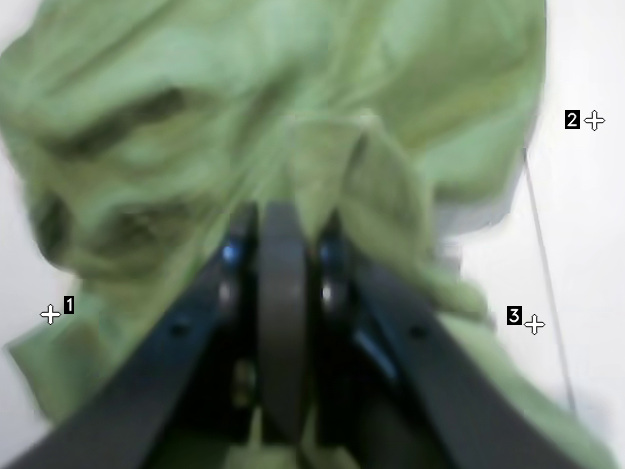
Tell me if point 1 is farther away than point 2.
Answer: Yep
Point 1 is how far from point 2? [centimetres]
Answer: About 31.0 cm
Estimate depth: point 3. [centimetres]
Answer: About 25.1 cm
